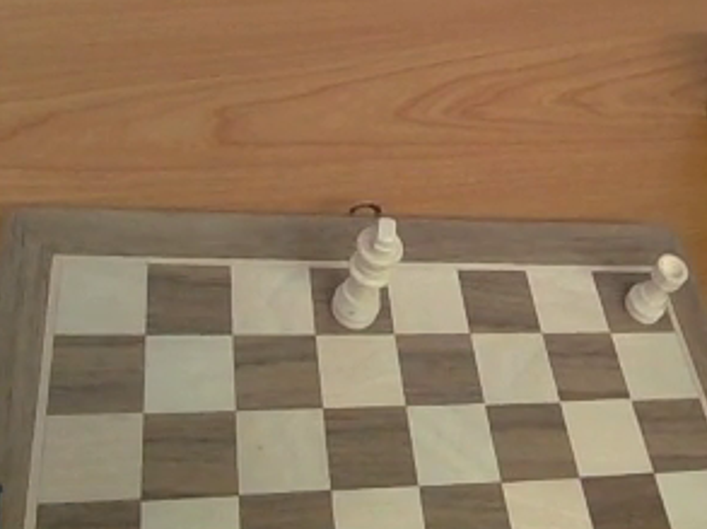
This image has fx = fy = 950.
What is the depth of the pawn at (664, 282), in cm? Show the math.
Physical size ≈ 3.2 cm
Endpoints: (632, 317), (683, 262)
Size in the image = √((683 - 632)² + (317 - 262)²) = 75 px
Distance from the camera = focal length × physical size / size in the image = 950 × 3.2 / 75 = 40.5 cm
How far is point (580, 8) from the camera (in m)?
0.568
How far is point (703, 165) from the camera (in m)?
0.508
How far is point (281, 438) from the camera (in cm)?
32.3
